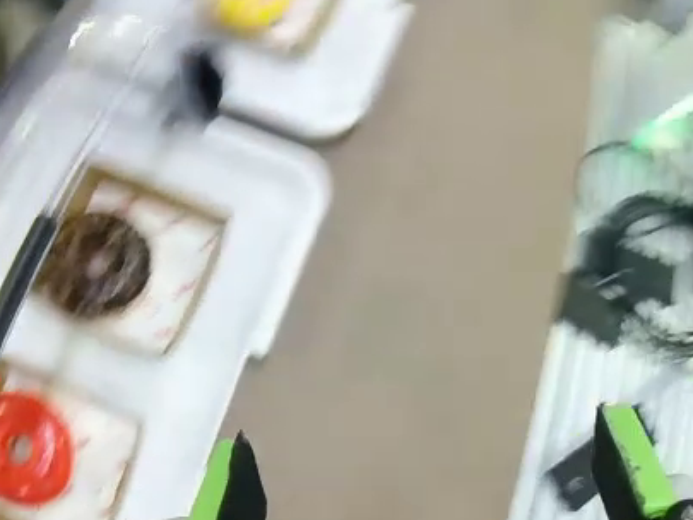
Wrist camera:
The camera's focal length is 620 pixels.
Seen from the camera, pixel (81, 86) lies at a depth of 55.2 centimeters.
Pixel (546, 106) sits 64.7 centimeters from the camera.
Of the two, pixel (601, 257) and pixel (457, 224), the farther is pixel (601, 257).
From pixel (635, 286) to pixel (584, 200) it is 13.5 centimeters.
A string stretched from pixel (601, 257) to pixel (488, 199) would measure 25.2 centimeters.
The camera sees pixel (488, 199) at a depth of 59.8 centimeters.
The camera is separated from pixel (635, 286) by 74.5 centimeters.
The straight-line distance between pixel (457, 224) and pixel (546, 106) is 18.9 centimeters.
